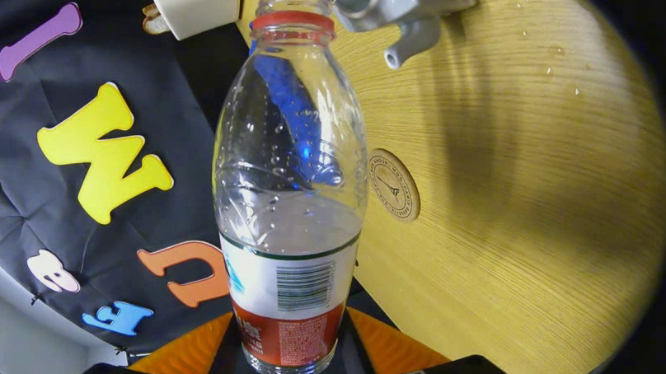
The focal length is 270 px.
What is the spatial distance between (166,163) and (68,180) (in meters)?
0.31

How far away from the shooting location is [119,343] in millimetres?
632

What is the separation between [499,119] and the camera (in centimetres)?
13.7

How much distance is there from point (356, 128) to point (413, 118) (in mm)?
145

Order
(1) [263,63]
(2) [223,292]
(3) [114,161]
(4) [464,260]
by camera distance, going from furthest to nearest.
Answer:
(2) [223,292], (3) [114,161], (4) [464,260], (1) [263,63]

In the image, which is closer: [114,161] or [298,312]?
[298,312]

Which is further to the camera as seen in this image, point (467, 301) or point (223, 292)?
point (223, 292)

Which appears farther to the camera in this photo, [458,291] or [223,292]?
[223,292]

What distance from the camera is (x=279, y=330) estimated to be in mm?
94

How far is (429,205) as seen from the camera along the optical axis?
0.26 meters

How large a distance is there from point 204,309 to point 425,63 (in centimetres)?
88.8

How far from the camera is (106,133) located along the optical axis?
1.438 feet

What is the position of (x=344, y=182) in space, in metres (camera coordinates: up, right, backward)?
(0.002, 0.004, -0.088)

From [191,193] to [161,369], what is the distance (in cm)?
57.9

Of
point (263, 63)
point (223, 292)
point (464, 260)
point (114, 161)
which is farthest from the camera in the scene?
point (223, 292)

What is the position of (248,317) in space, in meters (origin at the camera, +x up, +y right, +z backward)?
(-0.064, -0.035, -0.096)

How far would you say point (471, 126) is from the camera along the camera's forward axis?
0.16m

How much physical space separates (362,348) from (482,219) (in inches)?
6.16

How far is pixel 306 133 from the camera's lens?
0.08m

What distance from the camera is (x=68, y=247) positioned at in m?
0.46

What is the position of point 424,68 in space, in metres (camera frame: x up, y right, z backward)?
(0.100, 0.071, -0.171)

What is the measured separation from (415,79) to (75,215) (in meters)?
0.82

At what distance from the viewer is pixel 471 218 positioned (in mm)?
207
